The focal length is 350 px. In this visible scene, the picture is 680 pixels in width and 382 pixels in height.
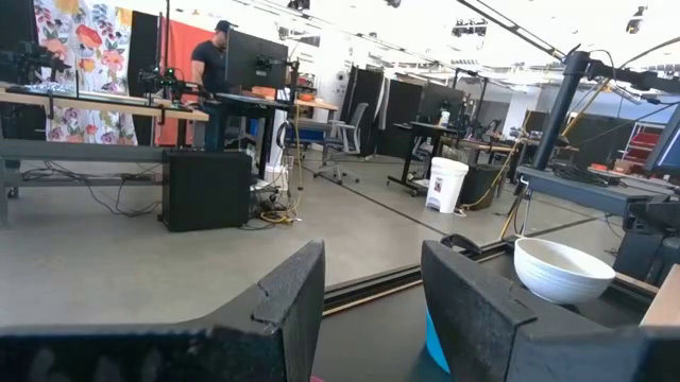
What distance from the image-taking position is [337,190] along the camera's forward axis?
4694 mm

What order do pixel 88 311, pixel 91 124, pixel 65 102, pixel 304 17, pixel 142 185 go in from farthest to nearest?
1. pixel 304 17
2. pixel 91 124
3. pixel 142 185
4. pixel 65 102
5. pixel 88 311

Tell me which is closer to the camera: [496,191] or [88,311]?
[88,311]

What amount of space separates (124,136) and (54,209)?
113.0 cm

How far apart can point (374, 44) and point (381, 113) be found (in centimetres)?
148.4

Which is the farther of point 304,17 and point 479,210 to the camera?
point 304,17

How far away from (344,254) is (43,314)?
73.62 inches

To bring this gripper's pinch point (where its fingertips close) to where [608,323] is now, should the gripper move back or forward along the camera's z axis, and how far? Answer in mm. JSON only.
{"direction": "forward", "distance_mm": 430}

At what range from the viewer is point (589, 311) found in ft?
1.859

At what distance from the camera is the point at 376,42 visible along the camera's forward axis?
19.709 ft

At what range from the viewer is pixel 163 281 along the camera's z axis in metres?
1.984

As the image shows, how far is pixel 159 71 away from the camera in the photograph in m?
2.861

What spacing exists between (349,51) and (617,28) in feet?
12.437

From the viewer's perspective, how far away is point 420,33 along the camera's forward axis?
5.949 metres

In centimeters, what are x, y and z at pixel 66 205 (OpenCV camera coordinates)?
(-225.1, 9.0, 276.9)

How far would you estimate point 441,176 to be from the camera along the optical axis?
4.377 metres

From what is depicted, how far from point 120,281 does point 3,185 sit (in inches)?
46.23

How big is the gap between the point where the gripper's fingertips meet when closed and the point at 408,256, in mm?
2960

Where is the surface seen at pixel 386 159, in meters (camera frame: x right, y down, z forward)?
(0.808, -0.650, 6.472)

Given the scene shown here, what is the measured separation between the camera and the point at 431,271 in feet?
0.313

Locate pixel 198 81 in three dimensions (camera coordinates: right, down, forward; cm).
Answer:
(-139.8, -109.2, 330.2)

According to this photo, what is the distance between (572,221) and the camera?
15.599ft

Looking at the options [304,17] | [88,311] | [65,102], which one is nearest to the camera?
[88,311]

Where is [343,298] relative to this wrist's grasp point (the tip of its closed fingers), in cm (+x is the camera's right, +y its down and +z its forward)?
(-0.9, 12.4, 36.2)

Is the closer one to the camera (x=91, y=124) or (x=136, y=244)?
(x=136, y=244)

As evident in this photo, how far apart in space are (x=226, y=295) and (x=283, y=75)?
223.2 cm

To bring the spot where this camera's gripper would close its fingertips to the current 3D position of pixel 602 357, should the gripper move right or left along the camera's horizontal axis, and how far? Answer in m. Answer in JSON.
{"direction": "right", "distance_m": 0.021}
